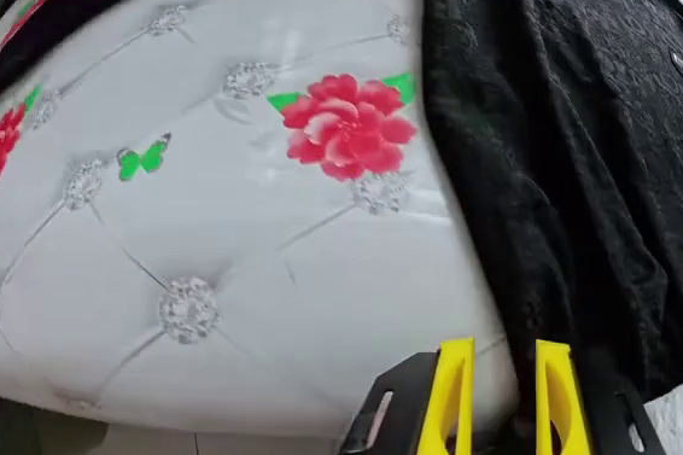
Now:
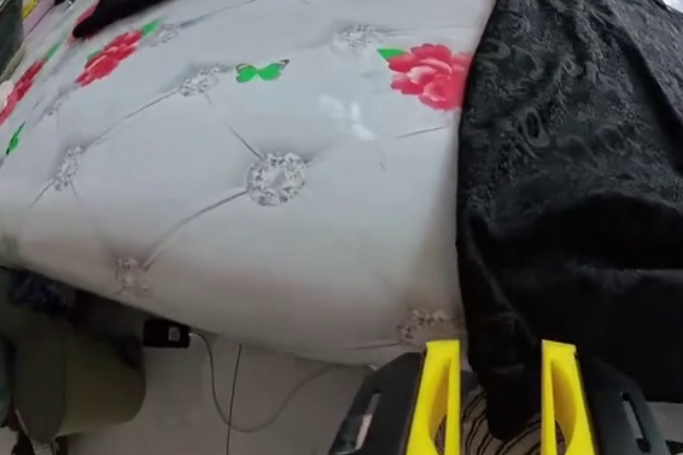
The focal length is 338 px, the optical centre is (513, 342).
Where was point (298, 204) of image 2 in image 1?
[220, 337]
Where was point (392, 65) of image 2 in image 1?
[288, 120]
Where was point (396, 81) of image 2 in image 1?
[293, 145]
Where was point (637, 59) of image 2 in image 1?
[582, 44]
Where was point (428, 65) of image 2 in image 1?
[330, 111]
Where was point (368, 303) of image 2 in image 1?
[313, 416]
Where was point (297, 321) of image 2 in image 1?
[253, 431]
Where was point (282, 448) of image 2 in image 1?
[250, 443]
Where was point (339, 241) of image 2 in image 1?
[271, 370]
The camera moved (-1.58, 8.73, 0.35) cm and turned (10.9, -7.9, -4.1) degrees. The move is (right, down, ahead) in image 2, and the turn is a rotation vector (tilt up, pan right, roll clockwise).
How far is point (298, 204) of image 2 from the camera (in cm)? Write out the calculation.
Same point in image 1: (220, 337)
Lens distortion: too large to triangulate
Estimated depth ≈ 14.8 cm
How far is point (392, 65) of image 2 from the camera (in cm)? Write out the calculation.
Same point in image 1: (288, 120)
Lens distortion: too large to triangulate
Estimated depth ≈ 18.1 cm
